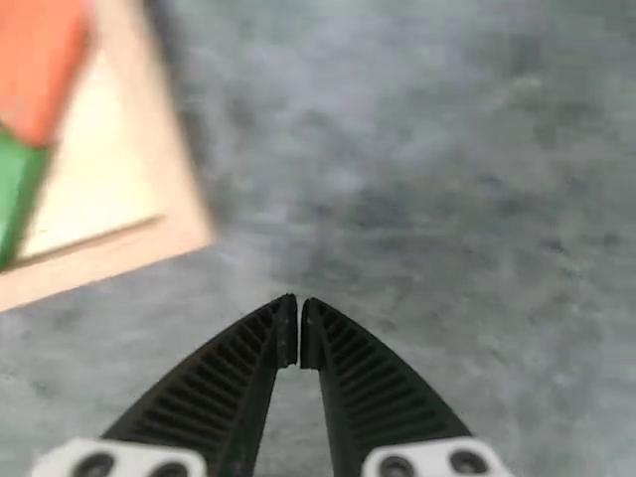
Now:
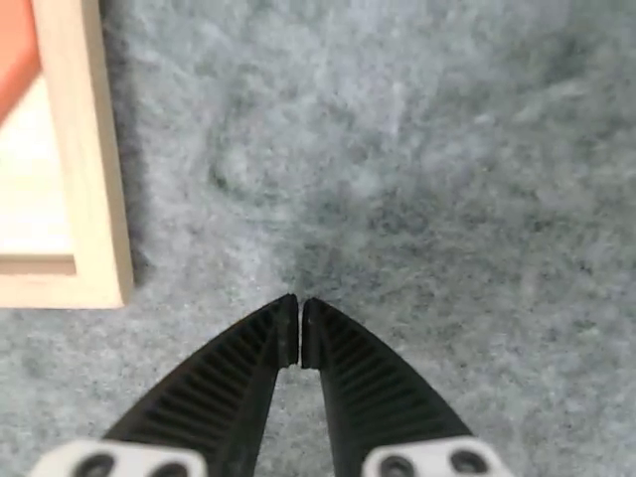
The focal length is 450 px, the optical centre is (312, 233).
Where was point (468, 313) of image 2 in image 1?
[451, 298]
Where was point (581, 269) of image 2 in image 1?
[555, 250]
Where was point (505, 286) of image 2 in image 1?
[484, 270]
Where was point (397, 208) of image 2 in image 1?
[375, 202]
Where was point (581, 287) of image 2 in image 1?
[556, 267]
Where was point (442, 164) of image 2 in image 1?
[415, 158]
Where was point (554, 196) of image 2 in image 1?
[521, 181]
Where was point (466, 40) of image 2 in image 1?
[427, 42]
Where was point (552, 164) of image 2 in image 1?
[517, 152]
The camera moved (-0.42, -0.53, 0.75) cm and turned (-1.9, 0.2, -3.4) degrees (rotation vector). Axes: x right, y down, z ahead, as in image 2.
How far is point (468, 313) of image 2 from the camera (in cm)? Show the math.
In image 1: (451, 298)
Lens distortion: small
Corrected for the turn = (451, 298) rotated by (1.9, -0.2, 3.4) degrees = (445, 291)
Shift in x = 445 - 468 = -23 px
Pixels from centre = 445 - 312 = 133 px
Depth = (focal length · move right - pixels from centre · move ahead) / shift = (450 · (-0.42) - 133 · 0.75) / (-23) = (-189 - 99.75) / (-23) = -288.75 / (-23) = 12.6 cm
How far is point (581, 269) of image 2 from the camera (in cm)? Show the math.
In image 1: (555, 250)
Lens distortion: small
Corrected for the turn = (555, 250) rotated by (1.9, -0.2, 3.4) degrees = (552, 249)
Shift in x = 552 - 581 = -29 px
Pixels from centre = 552 - 312 = 240 px
Depth = (focal length · move right - pixels from centre · move ahead) / shift = (450 · (-0.42) - 240 · 0.75) / (-29) = (-189 - 180) / (-29) = -369 / (-29) = 12.7 cm
